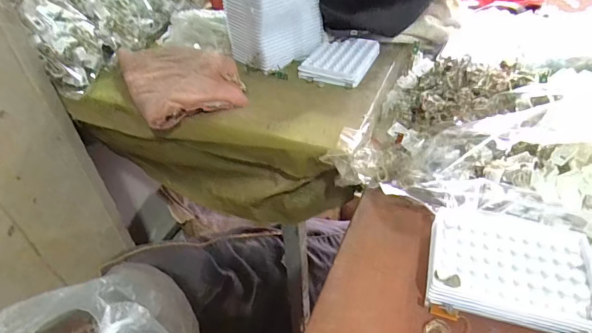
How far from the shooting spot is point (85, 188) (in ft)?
2.209

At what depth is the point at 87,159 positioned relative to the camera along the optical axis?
66.4cm

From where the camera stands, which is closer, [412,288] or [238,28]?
[412,288]

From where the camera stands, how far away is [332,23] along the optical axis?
2.144ft

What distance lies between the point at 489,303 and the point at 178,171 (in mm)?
472

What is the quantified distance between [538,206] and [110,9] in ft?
2.246

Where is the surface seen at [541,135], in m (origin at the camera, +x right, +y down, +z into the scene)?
(0.289, -0.036, 0.470)

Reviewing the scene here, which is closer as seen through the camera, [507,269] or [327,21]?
[507,269]

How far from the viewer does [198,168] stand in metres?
0.604

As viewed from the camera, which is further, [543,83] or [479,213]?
[543,83]

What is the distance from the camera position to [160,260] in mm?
764

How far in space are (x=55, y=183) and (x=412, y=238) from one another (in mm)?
532

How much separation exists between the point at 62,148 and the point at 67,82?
0.102 m

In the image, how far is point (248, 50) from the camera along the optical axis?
0.621 metres

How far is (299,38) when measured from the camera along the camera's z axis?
633 millimetres

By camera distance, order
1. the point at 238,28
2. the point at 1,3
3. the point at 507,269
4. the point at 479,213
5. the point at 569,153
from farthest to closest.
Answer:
the point at 238,28 > the point at 1,3 > the point at 569,153 > the point at 479,213 > the point at 507,269

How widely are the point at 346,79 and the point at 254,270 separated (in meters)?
0.453

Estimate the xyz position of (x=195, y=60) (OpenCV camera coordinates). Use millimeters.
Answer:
(-151, -160, 601)

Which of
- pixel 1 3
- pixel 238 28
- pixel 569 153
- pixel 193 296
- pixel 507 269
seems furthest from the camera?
pixel 193 296

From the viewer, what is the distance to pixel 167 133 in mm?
551

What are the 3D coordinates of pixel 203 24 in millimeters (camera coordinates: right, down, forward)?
(-153, -234, 660)

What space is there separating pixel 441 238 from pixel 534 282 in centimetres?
8.2

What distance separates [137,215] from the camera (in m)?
1.102
